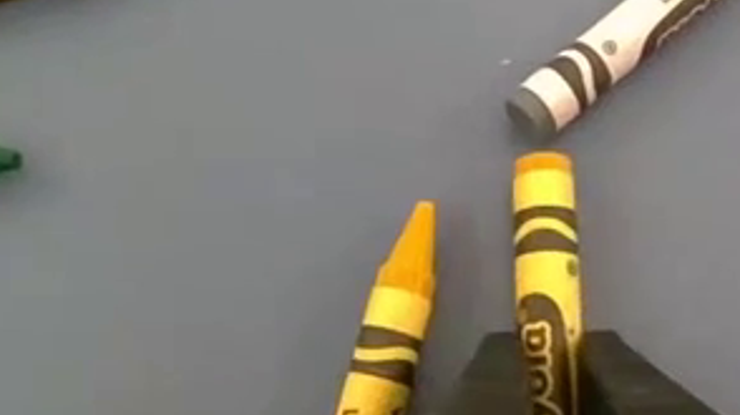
From where the picture was taken, the gold-orange crayon at pixel (376, 363) is about 10.3cm away.
The camera is separated from the surface at (600, 328) by 10.7cm.
Of the yellow crayon at pixel (542, 250) and the surface at (21, 129), the one farther from the camera is the surface at (21, 129).
The gold-orange crayon at pixel (376, 363) and the yellow crayon at pixel (542, 250) are 2.6cm apart.
The surface at (726, 44) appears at a camera distance of 11.7cm.
The distance between the camera and the surface at (668, 202) comes out to 11.1cm.
Measured from the camera, the surface at (416, 230) is 11.0cm away.
From the viewpoint of this photo, the surface at (270, 144) is 12.2cm away.
